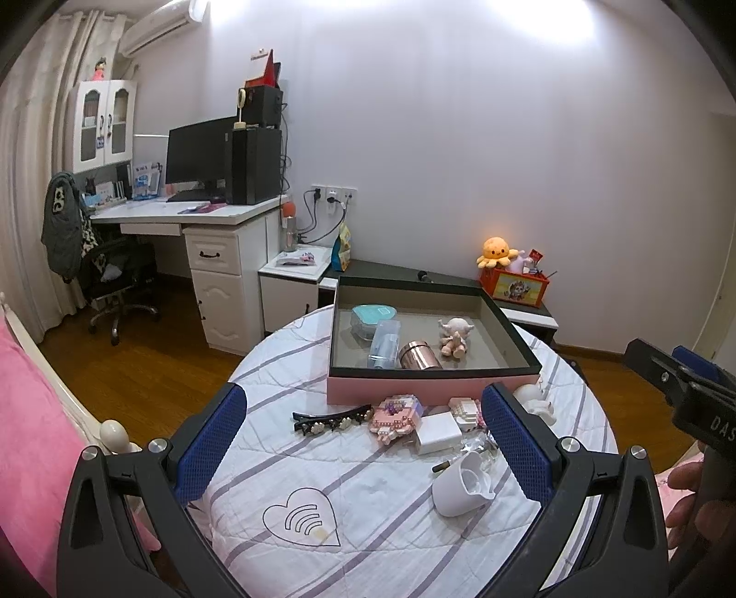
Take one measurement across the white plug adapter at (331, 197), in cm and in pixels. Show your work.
Physical span: about 15.3 cm
Endpoints: (331, 186), (331, 215)
Apparent span = 215 - 186 = 29 px
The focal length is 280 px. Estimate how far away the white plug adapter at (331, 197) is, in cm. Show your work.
Depth = focal length * physical span / apparent span = 280 * 15.3 / 29 = 147.7 cm
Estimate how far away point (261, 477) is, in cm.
22.2
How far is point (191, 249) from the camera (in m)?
1.087
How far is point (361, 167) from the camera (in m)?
1.332
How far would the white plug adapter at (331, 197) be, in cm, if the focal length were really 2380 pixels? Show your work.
Depth = focal length * physical span / apparent span = 2380 * 15.3 / 29 = 1255.7 cm
